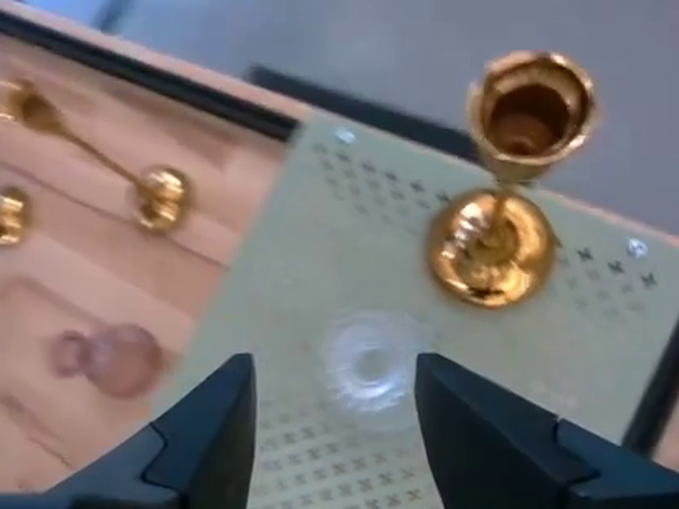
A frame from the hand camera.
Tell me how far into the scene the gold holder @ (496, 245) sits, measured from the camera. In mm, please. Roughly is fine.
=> Around 271 mm.
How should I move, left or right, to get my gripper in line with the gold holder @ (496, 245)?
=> I'm going with right.
